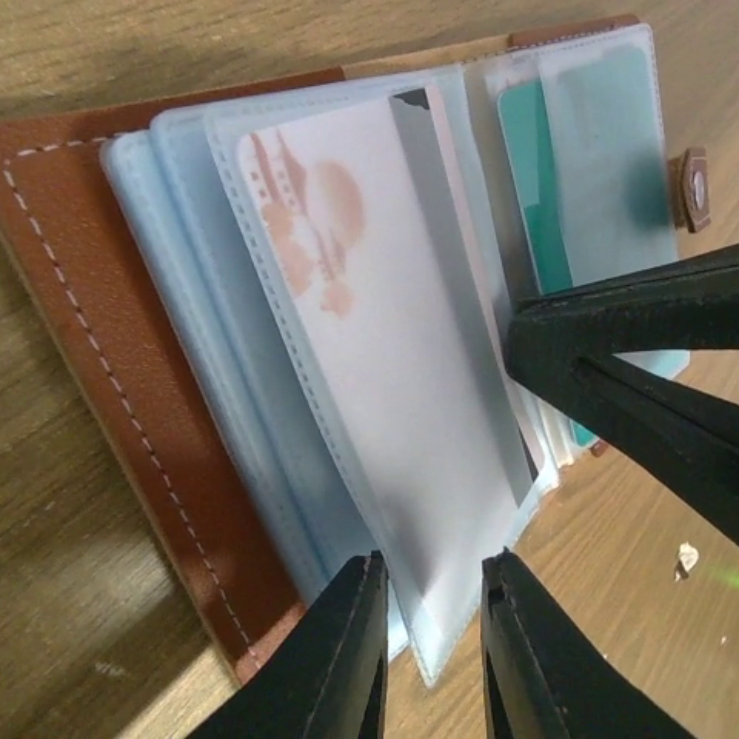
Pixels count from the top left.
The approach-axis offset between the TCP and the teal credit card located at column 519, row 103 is 6 cm.
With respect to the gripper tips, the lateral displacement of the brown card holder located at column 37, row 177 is 5 cm to the left.
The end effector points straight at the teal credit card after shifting 2 cm to the right and 7 cm up.
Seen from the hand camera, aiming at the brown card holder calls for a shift up.
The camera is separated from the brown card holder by 7 cm.
